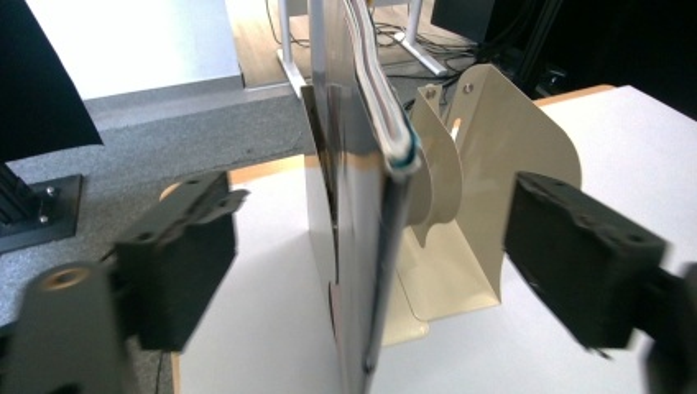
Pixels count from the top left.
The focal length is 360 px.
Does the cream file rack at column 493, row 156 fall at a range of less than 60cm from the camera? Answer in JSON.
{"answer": true}
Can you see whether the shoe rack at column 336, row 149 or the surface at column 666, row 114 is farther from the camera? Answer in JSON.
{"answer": null}
